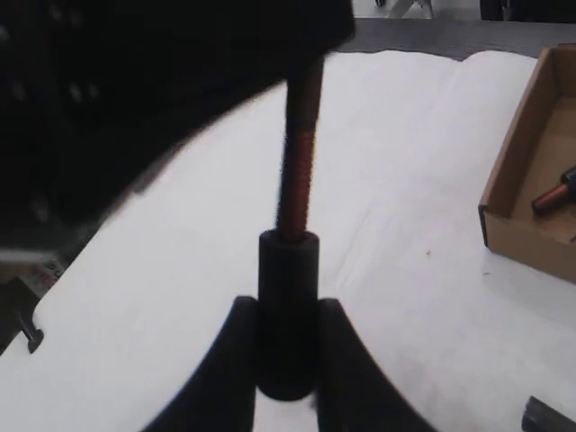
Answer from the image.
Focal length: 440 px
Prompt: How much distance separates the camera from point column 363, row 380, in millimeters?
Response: 88 millimeters

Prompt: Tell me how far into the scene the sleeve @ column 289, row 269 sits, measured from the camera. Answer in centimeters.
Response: 11.1 centimeters

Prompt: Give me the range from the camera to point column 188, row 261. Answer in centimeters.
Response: 46.9 centimeters

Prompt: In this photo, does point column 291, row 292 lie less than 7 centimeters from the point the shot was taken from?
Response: No

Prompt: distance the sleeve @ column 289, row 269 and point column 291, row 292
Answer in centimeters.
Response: 0.6 centimeters

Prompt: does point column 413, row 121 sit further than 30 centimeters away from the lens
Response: Yes

